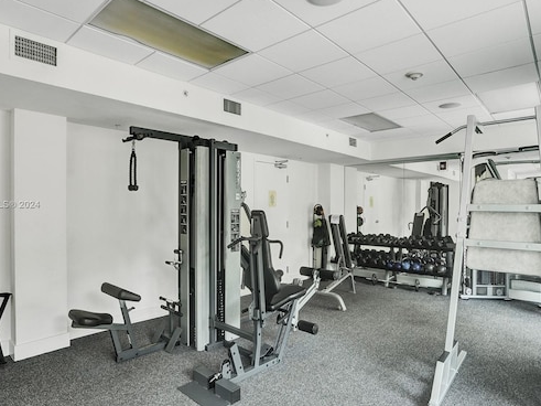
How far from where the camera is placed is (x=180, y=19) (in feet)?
7.87

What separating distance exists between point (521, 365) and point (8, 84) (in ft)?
15.7

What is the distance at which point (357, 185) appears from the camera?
776 centimetres

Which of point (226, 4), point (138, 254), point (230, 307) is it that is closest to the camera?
point (226, 4)

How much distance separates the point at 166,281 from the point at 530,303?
508cm

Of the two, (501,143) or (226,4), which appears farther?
(501,143)

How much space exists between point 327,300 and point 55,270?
362 centimetres

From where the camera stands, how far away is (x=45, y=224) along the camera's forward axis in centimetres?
328

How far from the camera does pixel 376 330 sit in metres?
4.10

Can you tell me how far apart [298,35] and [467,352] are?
10.7ft

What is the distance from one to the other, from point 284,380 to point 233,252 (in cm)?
124

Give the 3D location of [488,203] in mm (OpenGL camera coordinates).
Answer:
(1504, -4, -2557)

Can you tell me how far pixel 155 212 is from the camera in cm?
447

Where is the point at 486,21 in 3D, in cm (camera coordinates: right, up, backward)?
(145, 122, -249)

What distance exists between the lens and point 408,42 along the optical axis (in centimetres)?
279

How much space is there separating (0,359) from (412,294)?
5420 mm

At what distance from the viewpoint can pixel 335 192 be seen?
707 cm

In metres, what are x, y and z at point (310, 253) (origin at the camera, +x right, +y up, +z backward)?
(0.76, -0.98, -6.98)

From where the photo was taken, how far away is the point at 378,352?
3.48 metres

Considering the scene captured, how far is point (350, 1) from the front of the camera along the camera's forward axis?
7.34 ft

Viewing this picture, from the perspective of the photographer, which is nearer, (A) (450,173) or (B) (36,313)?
(B) (36,313)

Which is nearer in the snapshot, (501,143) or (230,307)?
(230,307)

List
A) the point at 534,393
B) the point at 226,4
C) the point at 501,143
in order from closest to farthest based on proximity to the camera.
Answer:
the point at 226,4, the point at 534,393, the point at 501,143
